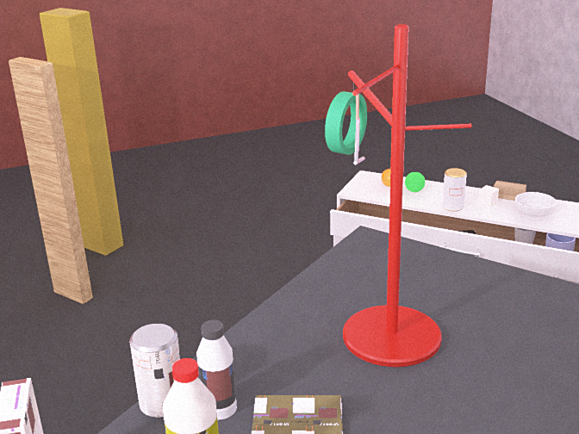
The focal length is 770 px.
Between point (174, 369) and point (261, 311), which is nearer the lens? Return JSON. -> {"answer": "point (174, 369)"}
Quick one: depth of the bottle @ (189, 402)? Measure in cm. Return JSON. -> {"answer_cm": 90}
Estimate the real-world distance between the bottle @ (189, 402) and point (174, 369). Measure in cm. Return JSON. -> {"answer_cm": 4}
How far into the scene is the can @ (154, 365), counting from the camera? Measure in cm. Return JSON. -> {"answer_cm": 105}
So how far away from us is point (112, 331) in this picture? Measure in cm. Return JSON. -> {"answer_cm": 280}
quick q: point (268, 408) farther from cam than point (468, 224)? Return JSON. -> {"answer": false}
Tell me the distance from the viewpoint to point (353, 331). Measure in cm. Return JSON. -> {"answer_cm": 125}
